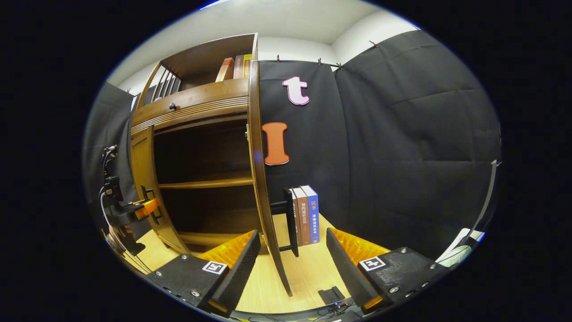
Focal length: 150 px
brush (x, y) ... Brush not found.
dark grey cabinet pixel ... Not in view.
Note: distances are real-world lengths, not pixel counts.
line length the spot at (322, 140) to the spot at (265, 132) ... 16.4 in.
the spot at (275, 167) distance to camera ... 38.1 in.
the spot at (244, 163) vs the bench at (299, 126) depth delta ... No bench in this image.
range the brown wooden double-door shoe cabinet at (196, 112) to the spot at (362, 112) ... 39.7 in.
